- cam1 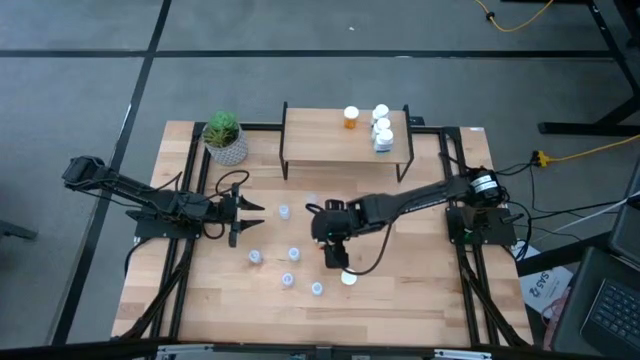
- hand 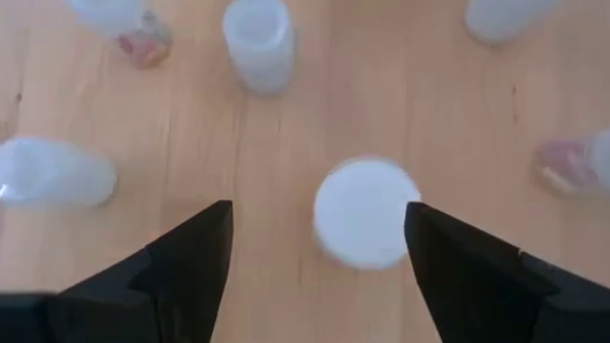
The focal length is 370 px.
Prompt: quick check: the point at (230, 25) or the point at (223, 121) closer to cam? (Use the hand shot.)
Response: point at (230, 25)

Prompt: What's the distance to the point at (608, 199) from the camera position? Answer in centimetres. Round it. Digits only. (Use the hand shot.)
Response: 23

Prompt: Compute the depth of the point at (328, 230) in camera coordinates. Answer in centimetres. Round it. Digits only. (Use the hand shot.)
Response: 15

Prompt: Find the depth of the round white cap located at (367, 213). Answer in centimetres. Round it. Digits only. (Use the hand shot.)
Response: 15

